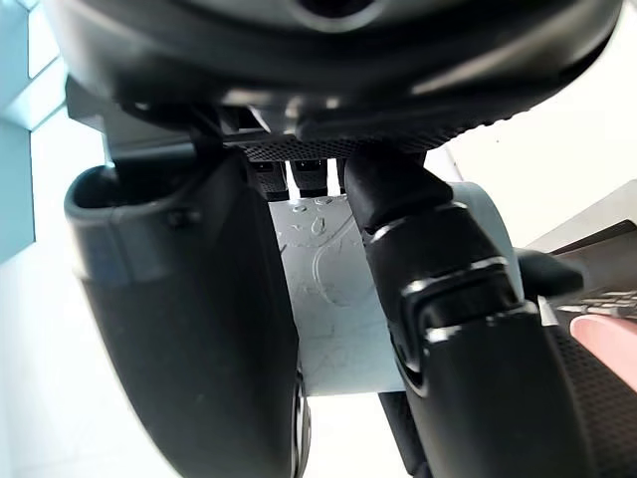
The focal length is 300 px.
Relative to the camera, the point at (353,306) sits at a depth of 8.8 cm.
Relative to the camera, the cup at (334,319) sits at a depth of 8.8 cm.
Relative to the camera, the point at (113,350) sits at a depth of 5.1 cm.
